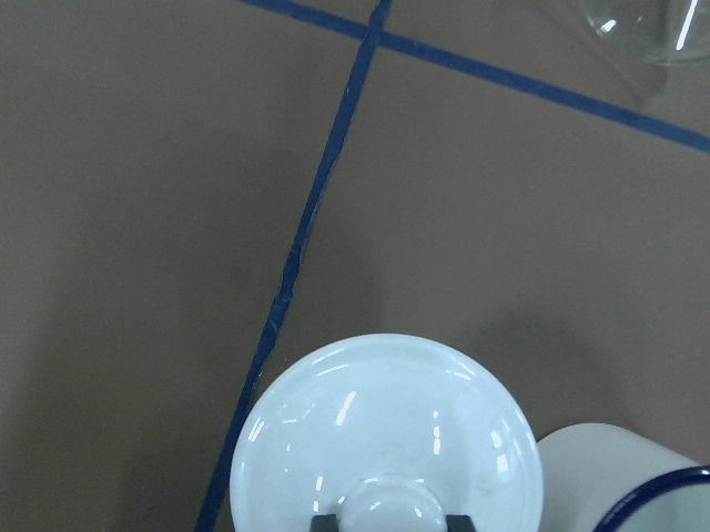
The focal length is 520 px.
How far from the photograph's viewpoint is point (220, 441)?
0.934 feet

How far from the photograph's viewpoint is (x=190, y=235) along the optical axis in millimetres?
291

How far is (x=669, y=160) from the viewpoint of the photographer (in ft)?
0.981

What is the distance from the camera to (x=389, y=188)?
0.968ft

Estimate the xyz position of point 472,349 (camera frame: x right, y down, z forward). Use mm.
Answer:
(66, 45, 290)

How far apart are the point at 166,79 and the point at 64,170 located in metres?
0.078

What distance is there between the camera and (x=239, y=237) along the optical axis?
292 mm

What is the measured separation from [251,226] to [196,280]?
0.141 feet

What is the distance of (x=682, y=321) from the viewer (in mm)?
294

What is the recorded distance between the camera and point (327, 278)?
0.956 feet

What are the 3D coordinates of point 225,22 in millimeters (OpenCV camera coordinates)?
(-75, -143, 300)

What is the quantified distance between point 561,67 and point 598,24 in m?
0.035

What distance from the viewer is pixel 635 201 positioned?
0.297 m

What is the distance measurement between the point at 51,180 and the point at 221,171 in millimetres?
96

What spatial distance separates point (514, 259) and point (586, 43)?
0.136m

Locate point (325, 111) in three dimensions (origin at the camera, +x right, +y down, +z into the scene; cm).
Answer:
(-1.7, -9.1, 29.7)

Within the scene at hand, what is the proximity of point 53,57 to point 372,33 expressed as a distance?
18.5 centimetres

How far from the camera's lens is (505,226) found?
295mm
